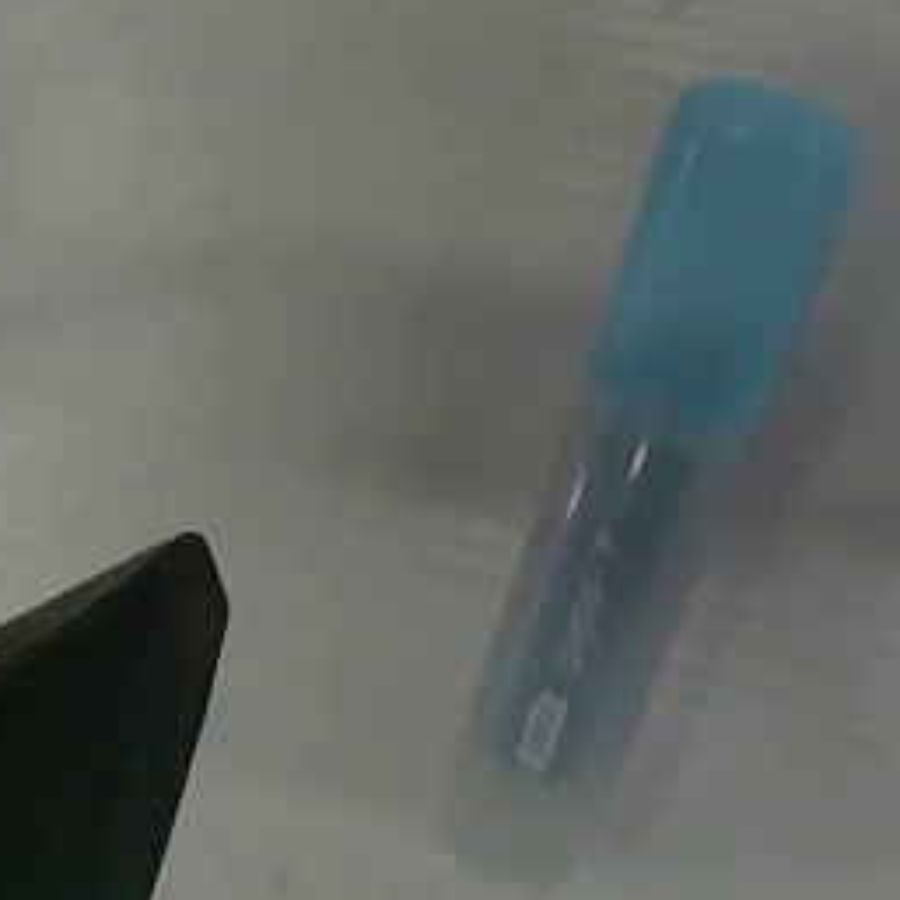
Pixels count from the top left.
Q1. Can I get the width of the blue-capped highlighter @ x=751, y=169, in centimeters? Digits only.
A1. 2.2

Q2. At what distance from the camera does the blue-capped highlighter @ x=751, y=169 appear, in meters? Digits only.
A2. 0.165

